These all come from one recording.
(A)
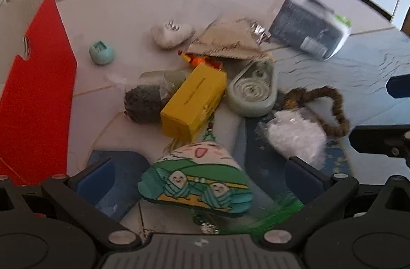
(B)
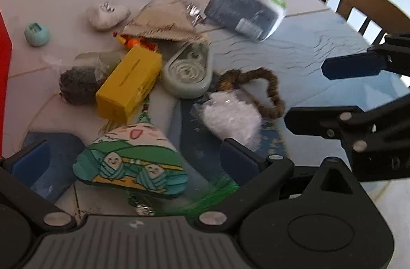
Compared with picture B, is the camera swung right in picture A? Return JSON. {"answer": "no"}
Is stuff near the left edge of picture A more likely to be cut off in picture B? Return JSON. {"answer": "yes"}
